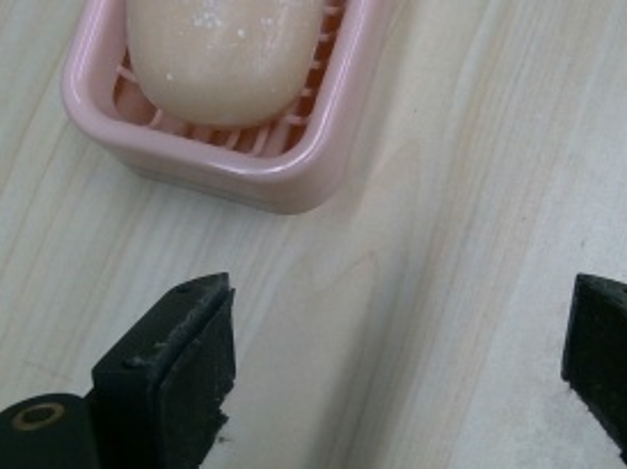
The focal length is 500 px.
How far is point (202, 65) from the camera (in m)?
0.135
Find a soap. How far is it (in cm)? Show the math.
Pixel: (220, 51)
Opposite edges: (133, 64), (310, 64)
Span in the image = 310 - 133 = 177 px
Real span ≈ 5.0 cm
Depth = focal length × real span / span in the image = 500 × 5.0 / 177 = 14.1 cm
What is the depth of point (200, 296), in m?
0.086
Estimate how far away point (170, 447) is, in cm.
7.0
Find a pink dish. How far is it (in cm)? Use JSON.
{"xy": [271, 165], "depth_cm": 14.1}
